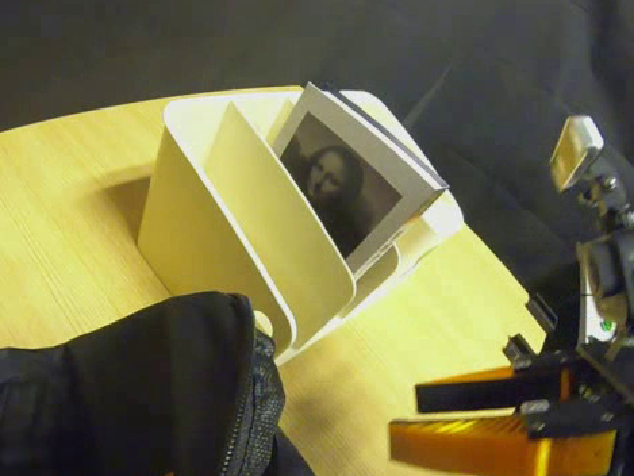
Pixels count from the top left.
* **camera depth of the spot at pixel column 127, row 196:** 48.2 centimeters
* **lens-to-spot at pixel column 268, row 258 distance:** 43.0 centimeters
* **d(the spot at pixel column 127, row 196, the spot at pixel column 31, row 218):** 12.0 centimeters
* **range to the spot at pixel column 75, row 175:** 46.9 centimeters
